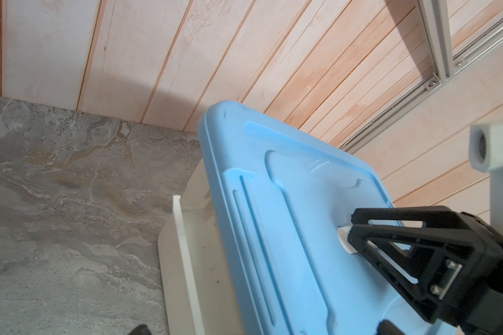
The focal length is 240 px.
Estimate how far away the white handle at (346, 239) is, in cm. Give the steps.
True span ≈ 2.3 cm
Edge pixels: (343, 227), (350, 254)
Span in the image = √((350 - 343)² + (254 - 227)²) = 28 px
Distance from the camera = focal length × true span / span in the image = 240 × 2.3 / 28 = 19.7 cm
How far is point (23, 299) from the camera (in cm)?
18.7
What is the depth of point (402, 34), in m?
0.461
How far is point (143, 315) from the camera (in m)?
0.235
